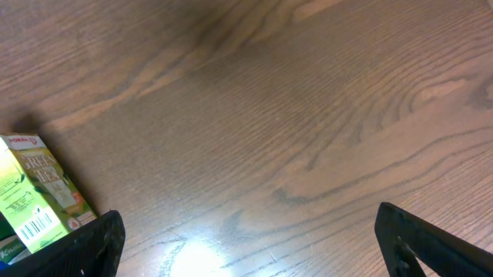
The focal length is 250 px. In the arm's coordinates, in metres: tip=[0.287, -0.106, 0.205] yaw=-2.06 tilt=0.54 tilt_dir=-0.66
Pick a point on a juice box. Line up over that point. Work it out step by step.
Juice box: pixel (45, 208)
Where the gripper would land: (227, 183)
Offset right in the image ≈ -0.175 m
Offset up in the image ≈ -0.020 m
Image right, in the arm's axes = (cos(yaw), sin(yaw)) = (cos(-2.06), sin(-2.06)) = (-0.470, -0.883)
Image up, in the arm's axes = (-sin(yaw), cos(yaw)) = (0.883, -0.470)
Move = offset right × image right + offset up × image up = -0.175 × (-0.470, -0.883) + (-0.020) × (0.883, -0.470) = (0.065, 0.164) m
Target = tip + move = (0.287, -0.106) + (0.065, 0.164) = (0.352, 0.058) m
Length of the move = √(0.065² + 0.164²) = 0.176 m
Already lined up (within 0.02 m)? 0.176 ≥ 0.02, so no
